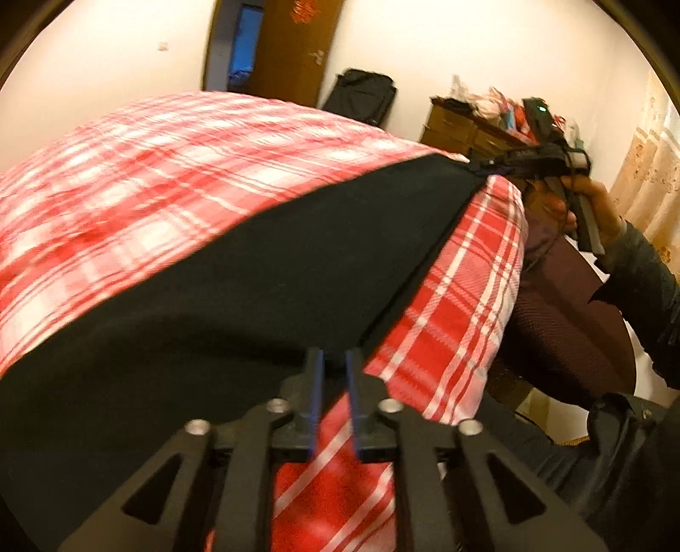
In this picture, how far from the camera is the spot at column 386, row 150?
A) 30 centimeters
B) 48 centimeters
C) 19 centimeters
B
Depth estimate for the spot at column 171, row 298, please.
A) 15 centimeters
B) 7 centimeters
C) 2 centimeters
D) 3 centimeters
A
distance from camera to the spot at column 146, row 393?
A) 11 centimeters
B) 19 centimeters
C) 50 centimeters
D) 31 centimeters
A
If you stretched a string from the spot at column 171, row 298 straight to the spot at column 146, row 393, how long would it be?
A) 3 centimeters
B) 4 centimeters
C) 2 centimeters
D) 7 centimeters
D
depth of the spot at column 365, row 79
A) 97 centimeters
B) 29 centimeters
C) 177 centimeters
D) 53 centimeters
C
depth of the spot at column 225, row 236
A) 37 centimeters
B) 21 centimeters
B
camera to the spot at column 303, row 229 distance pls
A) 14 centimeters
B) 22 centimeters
B
